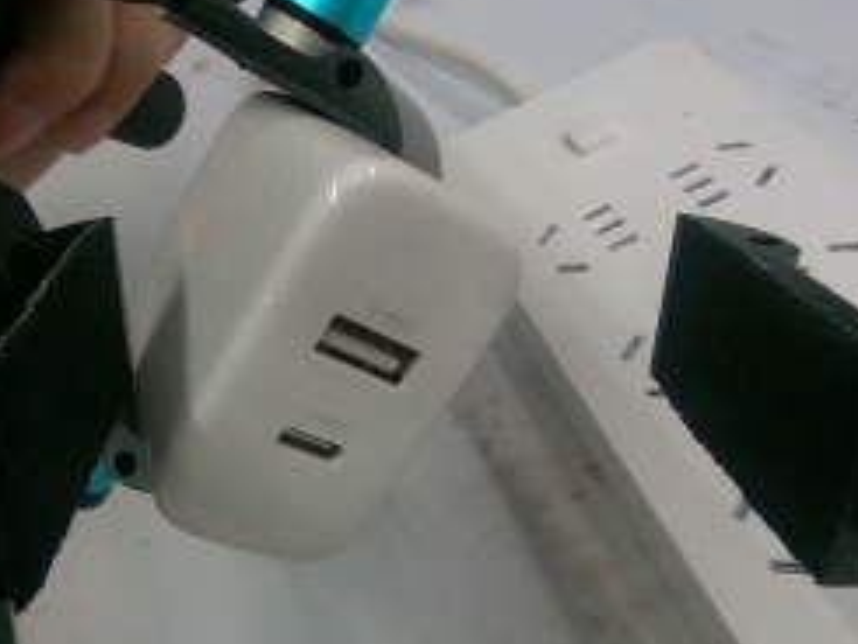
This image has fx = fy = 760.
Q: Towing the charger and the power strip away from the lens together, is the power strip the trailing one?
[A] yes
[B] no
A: B
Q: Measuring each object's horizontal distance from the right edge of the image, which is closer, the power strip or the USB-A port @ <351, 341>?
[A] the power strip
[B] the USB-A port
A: A
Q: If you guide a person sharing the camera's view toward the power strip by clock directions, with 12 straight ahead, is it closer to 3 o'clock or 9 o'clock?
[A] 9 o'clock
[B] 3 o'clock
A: B
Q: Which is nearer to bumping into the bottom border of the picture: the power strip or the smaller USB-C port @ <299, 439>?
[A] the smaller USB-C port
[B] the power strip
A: A
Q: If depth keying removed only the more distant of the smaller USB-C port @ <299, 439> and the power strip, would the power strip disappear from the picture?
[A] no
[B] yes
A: B
